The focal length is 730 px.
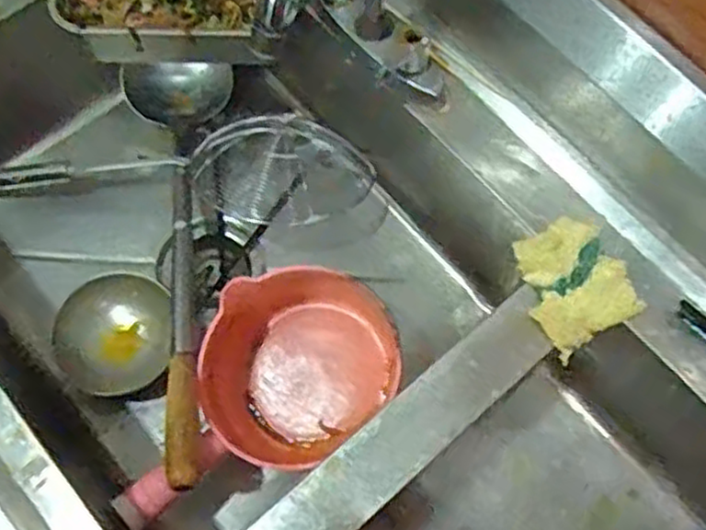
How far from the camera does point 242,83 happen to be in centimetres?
82.1

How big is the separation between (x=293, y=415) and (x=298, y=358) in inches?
2.25

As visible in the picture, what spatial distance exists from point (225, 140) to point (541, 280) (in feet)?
1.16

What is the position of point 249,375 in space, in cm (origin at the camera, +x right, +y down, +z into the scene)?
(-10.2, 10.9, 71.9)

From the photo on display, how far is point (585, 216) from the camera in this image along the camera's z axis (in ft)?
1.97

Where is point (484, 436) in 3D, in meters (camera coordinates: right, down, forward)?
(0.126, 0.164, 0.701)

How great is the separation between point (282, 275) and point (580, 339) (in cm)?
26.5

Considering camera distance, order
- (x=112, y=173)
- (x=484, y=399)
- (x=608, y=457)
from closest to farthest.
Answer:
(x=484, y=399) < (x=608, y=457) < (x=112, y=173)

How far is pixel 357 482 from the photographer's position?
0.54 meters

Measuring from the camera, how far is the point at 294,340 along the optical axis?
74.4 centimetres

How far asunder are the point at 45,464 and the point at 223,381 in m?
0.18

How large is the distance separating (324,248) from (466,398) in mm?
289

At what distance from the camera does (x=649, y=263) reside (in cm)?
59.1

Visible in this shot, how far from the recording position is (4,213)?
76.3 centimetres

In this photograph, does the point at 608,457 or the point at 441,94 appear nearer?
the point at 441,94

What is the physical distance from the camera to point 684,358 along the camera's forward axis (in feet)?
1.93

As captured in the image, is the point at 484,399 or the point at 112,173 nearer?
the point at 484,399

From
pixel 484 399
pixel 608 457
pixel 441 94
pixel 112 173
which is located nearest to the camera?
pixel 484 399

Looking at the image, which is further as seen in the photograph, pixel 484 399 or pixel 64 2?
pixel 64 2

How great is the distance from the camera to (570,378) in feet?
2.47

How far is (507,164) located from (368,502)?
11.94 inches

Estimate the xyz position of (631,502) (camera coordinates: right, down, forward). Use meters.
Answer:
(0.266, 0.226, 0.698)

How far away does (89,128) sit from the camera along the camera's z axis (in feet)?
2.69
